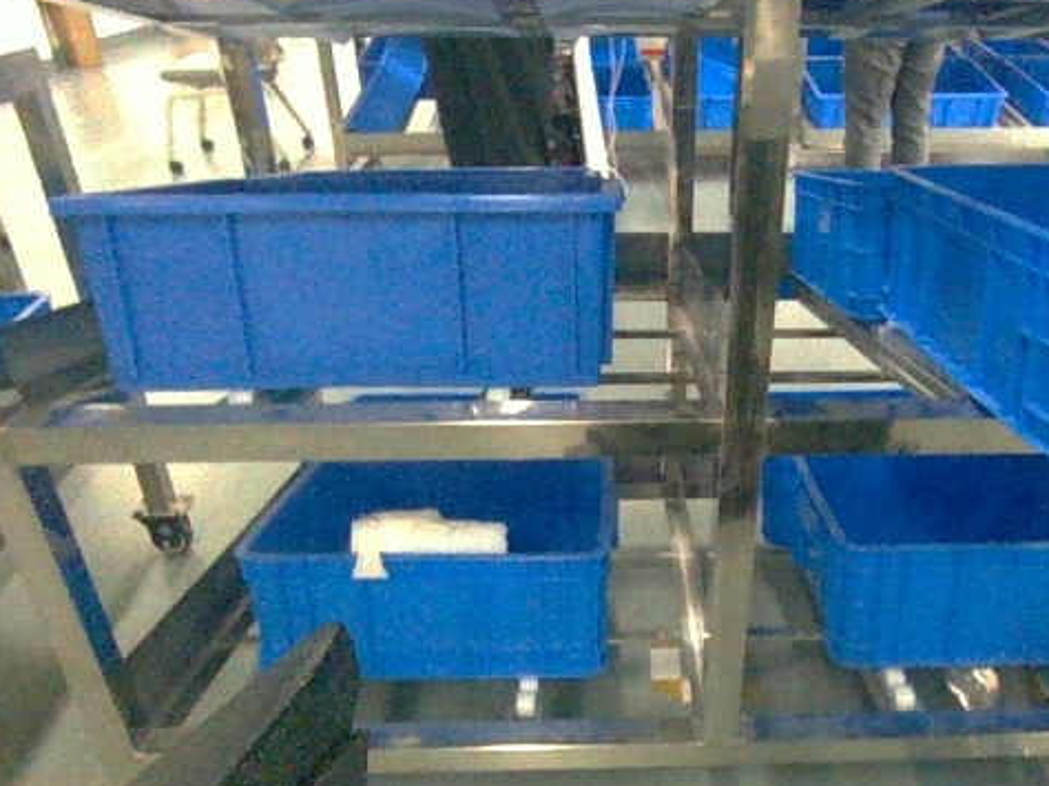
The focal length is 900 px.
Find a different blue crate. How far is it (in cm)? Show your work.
Location: (516, 614)
Endpoints: (244, 570), (607, 570)
Apparent size = 607 - 244 = 363 px
Actual size ≈ 40.8 cm
Distance = focal length · actual size / apparent size = 900 · 40.8 / 363 = 101.2 cm
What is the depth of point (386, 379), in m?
0.807
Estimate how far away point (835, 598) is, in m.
1.094
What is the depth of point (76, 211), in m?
0.740
